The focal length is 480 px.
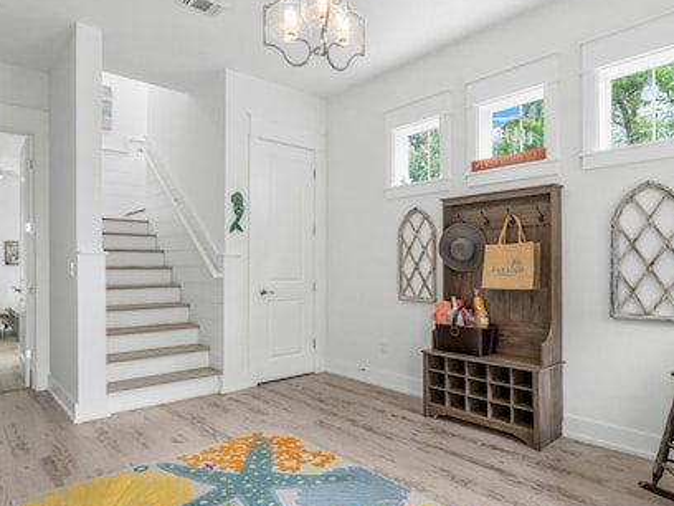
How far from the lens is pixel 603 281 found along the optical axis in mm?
2957

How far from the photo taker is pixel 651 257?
2.74 m

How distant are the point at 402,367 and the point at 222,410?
1589 millimetres

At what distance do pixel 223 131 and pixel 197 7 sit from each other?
1.19 m

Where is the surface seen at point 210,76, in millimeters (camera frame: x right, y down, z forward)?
(-1174, -1641, 4616)

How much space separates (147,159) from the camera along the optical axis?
6.17 metres

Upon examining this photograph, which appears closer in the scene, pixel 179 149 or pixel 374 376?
pixel 374 376

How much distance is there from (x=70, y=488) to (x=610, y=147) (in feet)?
11.9

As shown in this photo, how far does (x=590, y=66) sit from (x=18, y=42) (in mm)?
4210

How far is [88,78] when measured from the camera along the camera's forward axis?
3686 mm

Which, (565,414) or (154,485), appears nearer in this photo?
(154,485)

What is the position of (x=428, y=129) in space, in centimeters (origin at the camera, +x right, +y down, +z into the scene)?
(82, -109, 427)

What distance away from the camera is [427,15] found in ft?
11.3

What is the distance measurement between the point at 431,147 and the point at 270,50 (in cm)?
159

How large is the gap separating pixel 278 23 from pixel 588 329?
2.56 m

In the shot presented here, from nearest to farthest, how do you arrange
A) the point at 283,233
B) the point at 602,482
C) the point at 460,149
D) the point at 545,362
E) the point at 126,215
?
1. the point at 602,482
2. the point at 545,362
3. the point at 460,149
4. the point at 283,233
5. the point at 126,215

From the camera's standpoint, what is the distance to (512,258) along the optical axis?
3206 millimetres

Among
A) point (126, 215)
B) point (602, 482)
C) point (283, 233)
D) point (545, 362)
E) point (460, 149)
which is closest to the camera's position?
point (602, 482)

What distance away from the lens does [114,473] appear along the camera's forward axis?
2617 millimetres

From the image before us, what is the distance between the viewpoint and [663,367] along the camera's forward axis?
2.67 meters

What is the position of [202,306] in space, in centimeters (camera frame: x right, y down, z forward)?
(-129, 53, 466)

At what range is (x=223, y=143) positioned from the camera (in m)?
4.43

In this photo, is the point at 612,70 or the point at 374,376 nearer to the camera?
the point at 612,70
